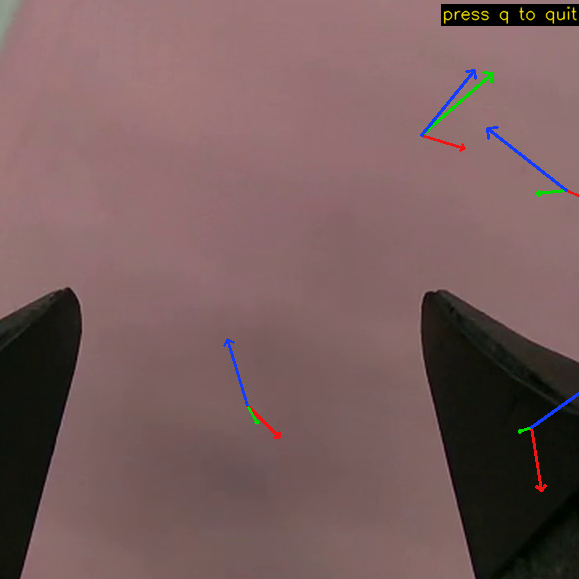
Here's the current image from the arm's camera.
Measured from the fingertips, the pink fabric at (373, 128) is 15.2cm away.
